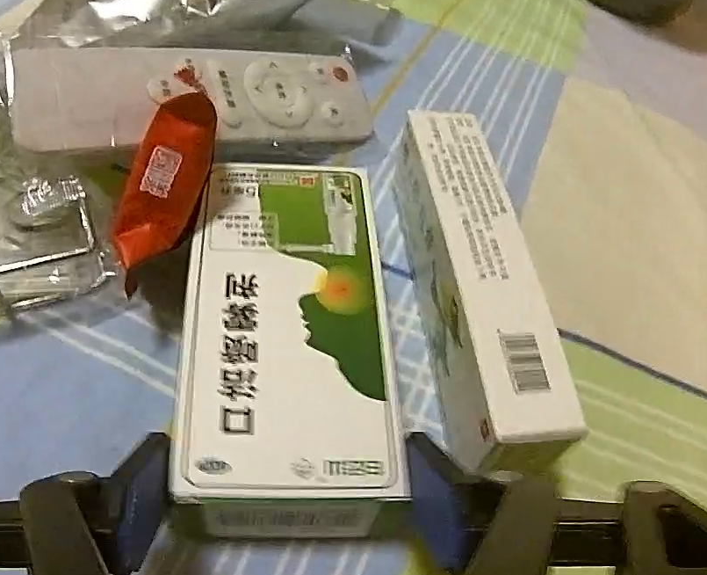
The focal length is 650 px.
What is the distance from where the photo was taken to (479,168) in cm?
21.0

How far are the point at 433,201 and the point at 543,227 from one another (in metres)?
0.074

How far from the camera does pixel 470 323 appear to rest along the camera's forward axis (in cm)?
17.2

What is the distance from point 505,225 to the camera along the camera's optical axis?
0.642 feet

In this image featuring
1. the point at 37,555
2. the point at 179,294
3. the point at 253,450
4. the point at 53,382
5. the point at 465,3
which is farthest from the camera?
the point at 465,3

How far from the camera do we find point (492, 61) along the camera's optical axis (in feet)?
1.067

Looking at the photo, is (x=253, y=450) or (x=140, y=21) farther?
(x=140, y=21)

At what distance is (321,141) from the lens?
252 millimetres

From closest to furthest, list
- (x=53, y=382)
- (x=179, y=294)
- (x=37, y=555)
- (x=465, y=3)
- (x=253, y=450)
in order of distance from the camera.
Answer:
1. (x=37, y=555)
2. (x=253, y=450)
3. (x=53, y=382)
4. (x=179, y=294)
5. (x=465, y=3)

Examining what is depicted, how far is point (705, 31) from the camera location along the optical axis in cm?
41.0

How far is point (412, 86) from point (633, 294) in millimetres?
139

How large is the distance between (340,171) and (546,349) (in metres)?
0.088

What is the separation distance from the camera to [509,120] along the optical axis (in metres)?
0.295

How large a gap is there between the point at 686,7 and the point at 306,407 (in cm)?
40.1

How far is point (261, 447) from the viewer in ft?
0.489

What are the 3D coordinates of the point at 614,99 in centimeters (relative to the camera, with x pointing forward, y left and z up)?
(32.2, -14.0, 9.9)

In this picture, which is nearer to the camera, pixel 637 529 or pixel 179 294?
pixel 637 529

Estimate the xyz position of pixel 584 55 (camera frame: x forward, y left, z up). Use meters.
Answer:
(0.346, -0.135, 0.131)

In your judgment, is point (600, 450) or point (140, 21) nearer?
point (600, 450)

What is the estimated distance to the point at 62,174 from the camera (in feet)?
0.619

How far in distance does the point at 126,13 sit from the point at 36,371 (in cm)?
13.3

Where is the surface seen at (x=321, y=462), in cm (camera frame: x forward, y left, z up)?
(14.9, 0.7, -4.1)

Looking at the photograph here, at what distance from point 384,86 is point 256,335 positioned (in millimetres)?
170
